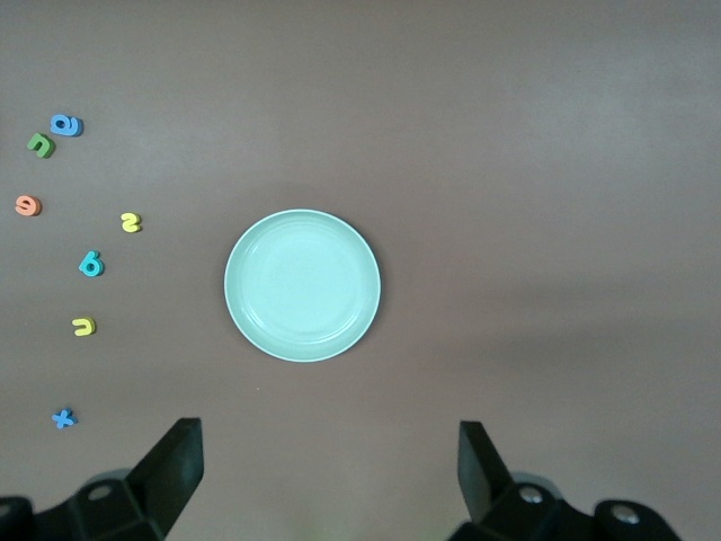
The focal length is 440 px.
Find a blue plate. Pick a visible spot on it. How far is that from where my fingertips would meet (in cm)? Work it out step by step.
Where the fingertips would meet: at (334, 431), depth: about 16.4 cm
Blue plate: at (301, 271), depth: about 56.9 cm
Ahead = object depth - fingertip depth = 56.9 - 16.4 = 40.5 cm
Right of the fingertips: about -7.0 cm
Down from the fingertips: about -6.1 cm
Total distance = sqrt(ahead^2 + right^2 + down^2) = sqrt(40.5^2 + (-7.0)^2 + (-6.1)^2) = 41.6 cm
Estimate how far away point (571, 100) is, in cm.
53.9
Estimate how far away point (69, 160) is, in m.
0.554
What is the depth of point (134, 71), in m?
0.536
